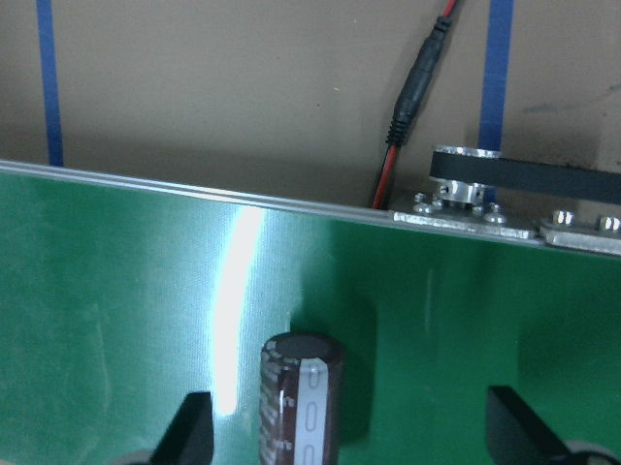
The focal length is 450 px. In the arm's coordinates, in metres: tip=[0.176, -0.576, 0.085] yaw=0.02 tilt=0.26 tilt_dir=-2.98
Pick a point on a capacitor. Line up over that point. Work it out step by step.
Capacitor: at (301, 362)
Spot straight below the gripper: (346, 397)
Error right in the picture ≈ -0.014 m
Error up in the picture ≈ 0.016 m
Picture right, in the arm's axes = (cos(yaw), sin(yaw)) = (cos(0.02), sin(0.02)) = (1.000, 0.020)
Picture up, in the arm's axes = (-sin(yaw), cos(yaw)) = (-0.020, 1.000)
Move = error right × picture right + error up × picture up = -0.014 × (1.000, 0.020) + 0.016 × (-0.020, 1.000) = (-0.014, 0.016) m
Goal = tip + move = (0.176, -0.576) + (-0.014, 0.016) = (0.162, -0.560) m
Length of the move = √((-0.014)² + 0.016²) = 0.021 m
Lined up before moving (within 0.02 m)? 0.021 ≥ 0.02, so no
